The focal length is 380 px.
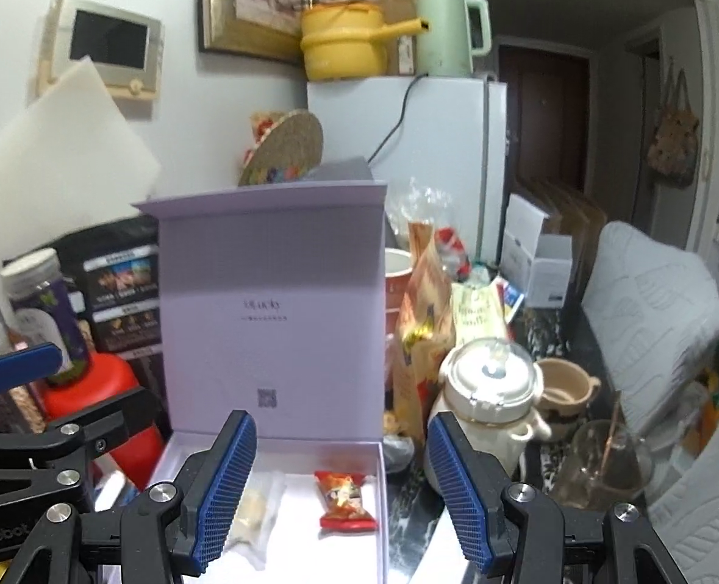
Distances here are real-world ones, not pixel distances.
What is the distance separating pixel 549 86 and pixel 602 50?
69.5 cm

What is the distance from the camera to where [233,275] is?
13.13 inches

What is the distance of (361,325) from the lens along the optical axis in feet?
1.10

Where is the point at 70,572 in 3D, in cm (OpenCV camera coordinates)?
(-5.8, 5.5, 4.2)

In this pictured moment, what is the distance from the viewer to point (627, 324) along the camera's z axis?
1.768 feet

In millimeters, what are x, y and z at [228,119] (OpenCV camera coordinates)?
(-278, -380, 720)

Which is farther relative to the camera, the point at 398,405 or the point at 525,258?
the point at 525,258

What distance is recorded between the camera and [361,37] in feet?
2.47

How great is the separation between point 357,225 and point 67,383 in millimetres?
304

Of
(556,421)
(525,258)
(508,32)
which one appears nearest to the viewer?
(556,421)

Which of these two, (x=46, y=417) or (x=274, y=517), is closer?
(x=46, y=417)

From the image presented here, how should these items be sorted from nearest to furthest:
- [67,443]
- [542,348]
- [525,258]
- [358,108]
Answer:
[67,443] < [542,348] < [525,258] < [358,108]

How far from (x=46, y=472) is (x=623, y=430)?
404 mm

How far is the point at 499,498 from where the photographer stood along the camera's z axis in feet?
0.25

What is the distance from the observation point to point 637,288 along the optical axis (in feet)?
1.78

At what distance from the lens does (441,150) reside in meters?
0.86

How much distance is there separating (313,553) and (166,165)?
63.0cm

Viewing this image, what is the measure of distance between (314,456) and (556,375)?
304mm

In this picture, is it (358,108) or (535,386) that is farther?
(358,108)

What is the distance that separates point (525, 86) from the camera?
293.9cm

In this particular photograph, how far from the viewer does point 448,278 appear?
283mm

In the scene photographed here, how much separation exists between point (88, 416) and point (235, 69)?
2.727 feet

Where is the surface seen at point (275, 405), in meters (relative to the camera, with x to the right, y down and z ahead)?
(-0.079, 0.107, 0.338)
